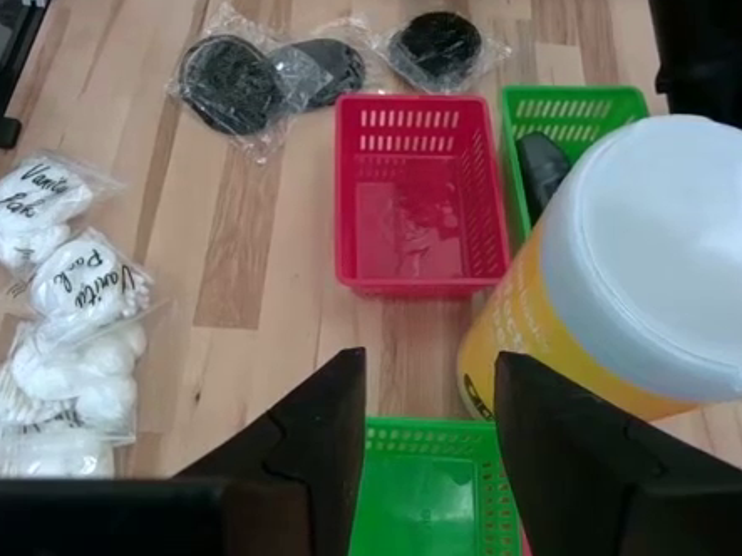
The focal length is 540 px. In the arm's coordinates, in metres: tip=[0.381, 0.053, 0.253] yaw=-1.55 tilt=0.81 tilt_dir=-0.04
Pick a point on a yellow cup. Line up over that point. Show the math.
Yellow cup: pixel (680, 273)
Spot straight below the gripper: (369, 481)
Error right in the image ≈ 0.094 m
Error up in the image ≈ 0.049 m
Image right, in the arm's axes = (cos(yaw), sin(yaw)) = (cos(-1.55), sin(-1.55)) = (0.021, -1.000)
Image up, in the arm's axes = (-sin(yaw), cos(yaw)) = (1.000, 0.021)
Move = error right × image right + error up × image up = 0.094 × (0.021, -1.000) + 0.049 × (1.000, 0.021) = (0.051, -0.093) m
New position = tip + move = (0.381, 0.053) + (0.051, -0.093) = (0.432, -0.040) m
Length of the move = √(0.051² + (-0.093)²) = 0.106 m
Lined up already (within 0.02 m)? 0.106 ≥ 0.02, so no
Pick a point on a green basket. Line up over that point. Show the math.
Green basket: pixel (427, 499)
Spot straight below the gripper: (369, 481)
Error right in the image ≈ 0.038 m
Error up in the image ≈ -0.010 m
Image right, in the arm's axes = (cos(yaw), sin(yaw)) = (cos(-1.55), sin(-1.55)) = (0.021, -1.000)
Image up, in the arm's axes = (-sin(yaw), cos(yaw)) = (1.000, 0.021)
Move = error right × image right + error up × image up = 0.038 × (0.021, -1.000) + (-0.010) × (1.000, 0.021) = (-0.009, -0.038) m
New position = tip + move = (0.381, 0.053) + (-0.009, -0.038) = (0.372, 0.015) m
Length of the move = √((-0.009)² + (-0.038)²) = 0.039 m
Lined up already (within 0.02 m)? 0.039 ≥ 0.02, so no
